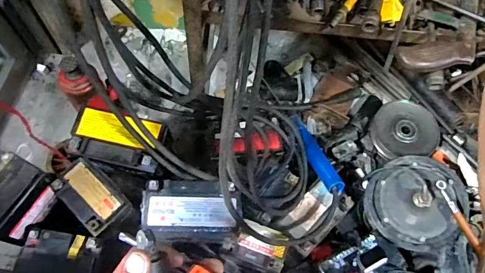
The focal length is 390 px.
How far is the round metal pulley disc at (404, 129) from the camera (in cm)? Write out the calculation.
Endpoints: (368, 129), (440, 129)
Real size ≈ 15.4 cm
Size in the image = 440 - 368 = 72 px
Depth = focal length * real size / size in the image = 390 * 15.4 / 72 = 83.4 cm
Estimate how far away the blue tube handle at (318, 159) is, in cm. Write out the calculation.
Endpoints: (291, 119), (340, 194)
Real size ≈ 18.0 cm
Size in the image = sqrt((340 - 291)^2 + (194 - 119)^2) = 90 px
Depth = focal length * real size / size in the image = 390 * 18.0 / 90 = 78.0 cm
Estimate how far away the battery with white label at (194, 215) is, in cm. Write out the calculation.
Endpoints: (140, 221), (236, 223)
Real size ≈ 15.6 cm
Size in the image = sqrt((236 - 140)^2 + (223 - 221)^2) = 96 px
Depth = focal length * real size / size in the image = 390 * 15.6 / 96 = 63.4 cm
